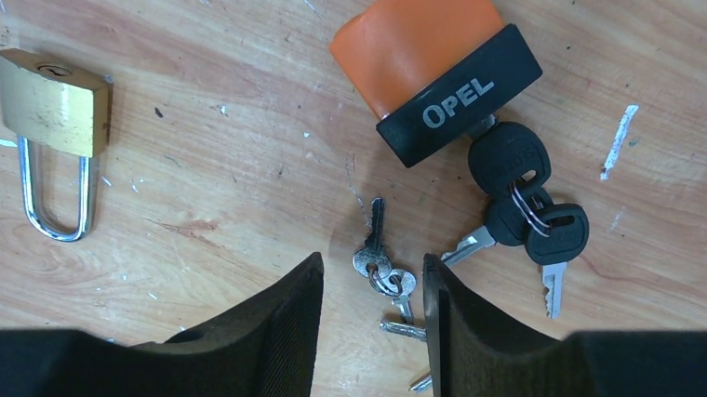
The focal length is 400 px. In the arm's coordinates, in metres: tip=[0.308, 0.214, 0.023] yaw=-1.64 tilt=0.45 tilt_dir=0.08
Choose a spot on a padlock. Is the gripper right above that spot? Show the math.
Padlock: pixel (56, 97)
Where the gripper would land: (376, 254)
Gap right in the picture ≈ -0.099 m
Gap up in the picture ≈ 0.060 m
Picture right, in the arm's axes = (cos(yaw), sin(yaw)) = (cos(-1.64), sin(-1.64)) = (-0.069, -0.998)
Picture up, in the arm's axes = (-sin(yaw), cos(yaw)) = (0.998, -0.069)
Move = gap right * picture right + gap up * picture up = -0.099 * (-0.069, -0.998) + 0.060 * (0.998, -0.069) = (0.067, 0.095) m
Goal = tip + move = (0.308, 0.214) + (0.067, 0.095) = (0.375, 0.309) m
Length of the move = sqrt(0.067^2 + 0.095^2) = 0.116 m
Lined up (within 0.02 m)? 0.116 >= 0.02, so no
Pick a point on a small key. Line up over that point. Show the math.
Small key: pixel (502, 230)
Where the gripper would land: (376, 254)
Gap right in the picture ≈ 0.046 m
Gap up in the picture ≈ 0.013 m
Picture right, in the arm's axes = (cos(yaw), sin(yaw)) = (cos(-1.64), sin(-1.64)) = (-0.069, -0.998)
Picture up, in the arm's axes = (-sin(yaw), cos(yaw)) = (0.998, -0.069)
Move = gap right * picture right + gap up * picture up = 0.046 * (-0.069, -0.998) + 0.013 * (0.998, -0.069) = (0.010, -0.047) m
Goal = tip + move = (0.308, 0.214) + (0.010, -0.047) = (0.318, 0.167) m
Length of the move = sqrt(0.010^2 + (-0.047)^2) = 0.048 m
Already lined up (within 0.02 m)? 0.048 >= 0.02, so no
